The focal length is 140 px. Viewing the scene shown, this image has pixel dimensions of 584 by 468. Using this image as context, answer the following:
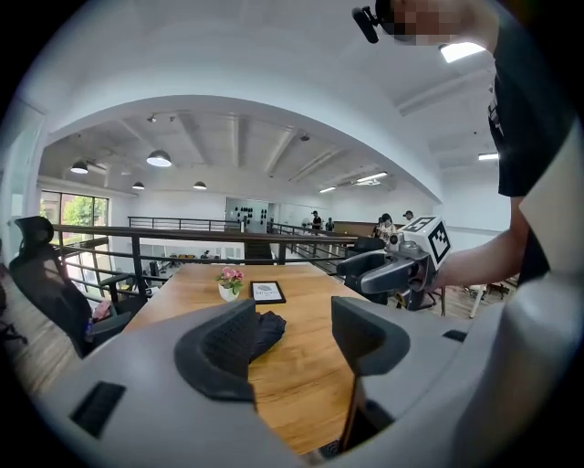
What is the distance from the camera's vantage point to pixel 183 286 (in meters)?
0.548

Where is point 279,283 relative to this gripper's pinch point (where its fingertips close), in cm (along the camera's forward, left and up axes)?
(64.5, 8.2, -24.1)

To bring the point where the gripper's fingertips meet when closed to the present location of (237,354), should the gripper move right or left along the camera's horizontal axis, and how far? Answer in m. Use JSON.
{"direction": "left", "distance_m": 0.041}

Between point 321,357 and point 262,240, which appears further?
point 262,240

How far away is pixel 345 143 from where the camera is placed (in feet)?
4.794

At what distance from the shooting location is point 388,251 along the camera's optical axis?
229 millimetres

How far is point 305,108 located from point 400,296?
1625 mm

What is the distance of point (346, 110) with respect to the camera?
50.82 inches

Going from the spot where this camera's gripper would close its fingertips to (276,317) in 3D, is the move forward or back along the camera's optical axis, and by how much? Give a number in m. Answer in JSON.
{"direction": "forward", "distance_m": 0.258}

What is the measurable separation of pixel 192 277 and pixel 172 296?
0.698 ft

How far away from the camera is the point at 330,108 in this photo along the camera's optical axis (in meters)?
1.210

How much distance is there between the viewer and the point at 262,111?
41.51 inches

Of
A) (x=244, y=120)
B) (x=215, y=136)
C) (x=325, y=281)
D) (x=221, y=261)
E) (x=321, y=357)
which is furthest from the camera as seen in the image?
(x=215, y=136)

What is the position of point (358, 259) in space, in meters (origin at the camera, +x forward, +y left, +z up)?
(0.246, -0.125, -0.051)

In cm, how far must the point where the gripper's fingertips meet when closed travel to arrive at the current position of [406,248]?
20.0

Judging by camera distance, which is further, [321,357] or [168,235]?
[168,235]

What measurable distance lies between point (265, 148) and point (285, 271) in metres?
4.678

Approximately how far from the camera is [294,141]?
366.4cm

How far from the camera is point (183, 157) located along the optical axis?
4.190m

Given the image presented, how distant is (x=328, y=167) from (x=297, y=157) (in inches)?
49.24

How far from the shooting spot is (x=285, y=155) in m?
4.579

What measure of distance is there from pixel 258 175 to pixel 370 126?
212.25 inches

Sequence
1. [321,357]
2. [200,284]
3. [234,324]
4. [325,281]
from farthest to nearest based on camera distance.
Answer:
1. [325,281]
2. [200,284]
3. [321,357]
4. [234,324]

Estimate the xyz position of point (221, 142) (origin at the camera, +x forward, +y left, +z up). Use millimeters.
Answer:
(3760, 2343, 2962)

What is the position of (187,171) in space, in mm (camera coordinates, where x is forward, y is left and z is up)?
(4890, 4602, 2667)

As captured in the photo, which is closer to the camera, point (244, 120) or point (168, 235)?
point (168, 235)

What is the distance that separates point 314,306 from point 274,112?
62.30 inches
